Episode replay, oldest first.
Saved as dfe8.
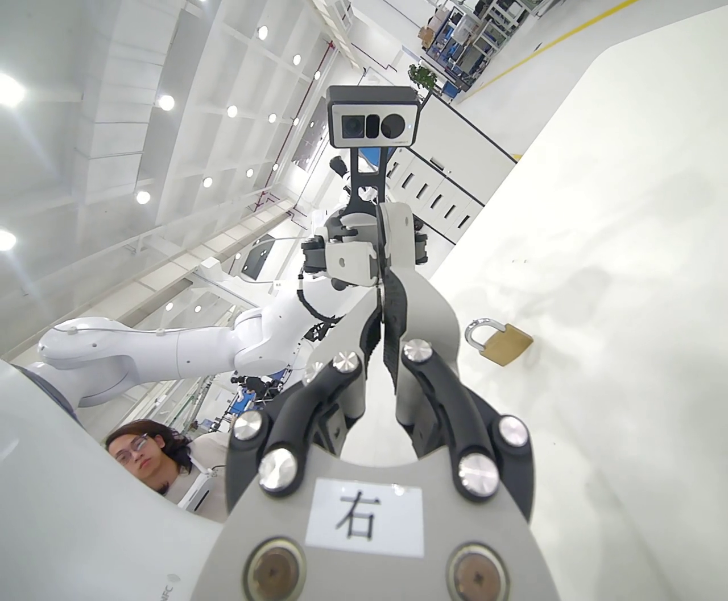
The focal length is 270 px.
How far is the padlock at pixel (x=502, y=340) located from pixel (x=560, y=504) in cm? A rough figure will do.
14 cm
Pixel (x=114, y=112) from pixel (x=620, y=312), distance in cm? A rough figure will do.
424 cm
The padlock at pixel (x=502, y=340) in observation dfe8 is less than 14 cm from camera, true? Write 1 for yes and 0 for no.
0
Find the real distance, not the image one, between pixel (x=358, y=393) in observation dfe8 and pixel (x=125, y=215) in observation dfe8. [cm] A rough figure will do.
486 cm
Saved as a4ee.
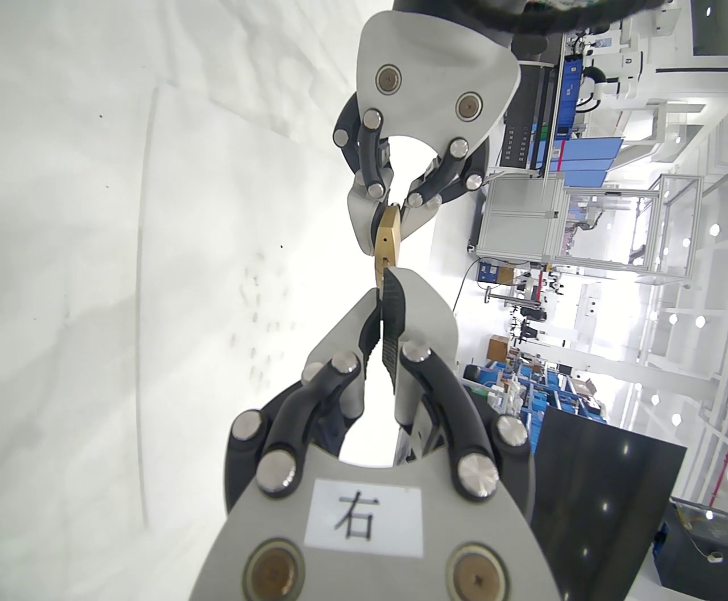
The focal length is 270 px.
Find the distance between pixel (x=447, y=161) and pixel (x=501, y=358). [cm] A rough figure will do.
571 cm
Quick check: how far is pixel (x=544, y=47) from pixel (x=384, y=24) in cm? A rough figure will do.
394 cm
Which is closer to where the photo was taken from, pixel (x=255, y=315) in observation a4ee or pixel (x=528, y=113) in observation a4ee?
pixel (x=255, y=315) in observation a4ee
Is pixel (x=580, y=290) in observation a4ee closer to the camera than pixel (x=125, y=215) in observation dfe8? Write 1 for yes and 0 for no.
0
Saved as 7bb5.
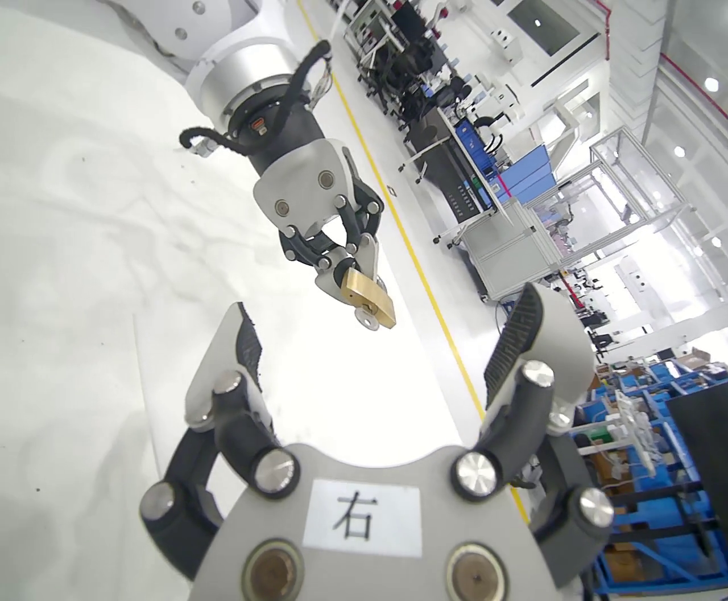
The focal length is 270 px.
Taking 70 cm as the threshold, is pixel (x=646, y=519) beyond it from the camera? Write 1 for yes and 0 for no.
1
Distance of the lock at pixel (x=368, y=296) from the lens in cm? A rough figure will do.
19 cm
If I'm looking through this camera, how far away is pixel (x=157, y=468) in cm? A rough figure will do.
19 cm
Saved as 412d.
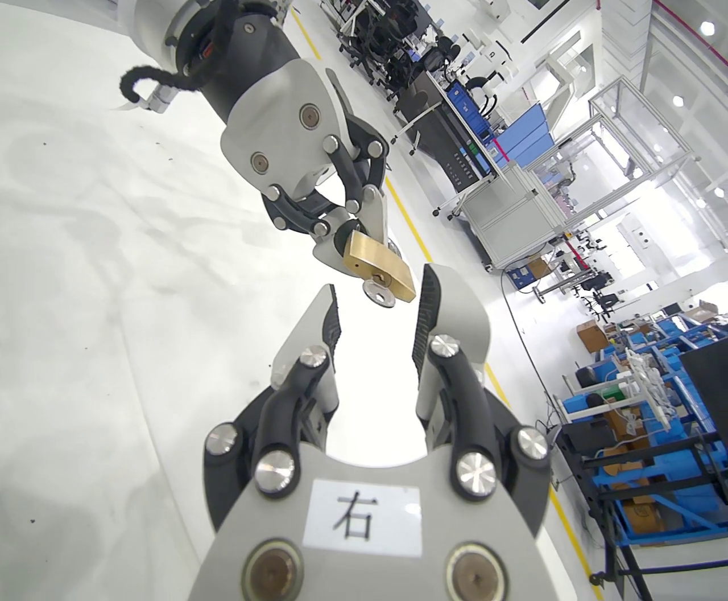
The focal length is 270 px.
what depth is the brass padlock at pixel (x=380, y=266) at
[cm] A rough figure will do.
15 cm
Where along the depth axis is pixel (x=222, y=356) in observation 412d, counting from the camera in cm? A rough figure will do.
23 cm
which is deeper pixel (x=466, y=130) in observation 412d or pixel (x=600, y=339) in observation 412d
pixel (x=600, y=339) in observation 412d
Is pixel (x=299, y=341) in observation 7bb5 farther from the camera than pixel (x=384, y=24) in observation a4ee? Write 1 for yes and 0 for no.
1
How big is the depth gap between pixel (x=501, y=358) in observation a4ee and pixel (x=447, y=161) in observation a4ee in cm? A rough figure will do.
495 cm
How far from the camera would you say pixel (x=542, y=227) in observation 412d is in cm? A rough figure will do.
260 cm
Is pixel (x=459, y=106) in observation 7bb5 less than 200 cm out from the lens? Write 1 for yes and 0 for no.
0
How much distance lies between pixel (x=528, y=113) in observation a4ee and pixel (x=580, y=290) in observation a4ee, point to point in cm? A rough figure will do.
425 cm
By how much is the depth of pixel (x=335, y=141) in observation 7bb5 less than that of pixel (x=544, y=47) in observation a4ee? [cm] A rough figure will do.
245 cm
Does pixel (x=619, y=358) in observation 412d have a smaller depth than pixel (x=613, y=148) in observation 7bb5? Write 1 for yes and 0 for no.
0
